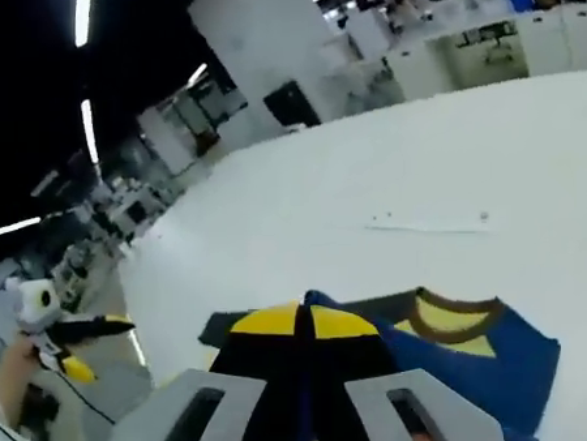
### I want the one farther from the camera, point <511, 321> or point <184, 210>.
point <184, 210>

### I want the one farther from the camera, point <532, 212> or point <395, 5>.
point <395, 5>

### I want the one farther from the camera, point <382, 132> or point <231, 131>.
point <231, 131>

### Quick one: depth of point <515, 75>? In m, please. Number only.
1.74

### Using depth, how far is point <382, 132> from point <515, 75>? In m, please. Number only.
2.32

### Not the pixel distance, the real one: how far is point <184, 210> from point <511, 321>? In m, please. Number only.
1.58

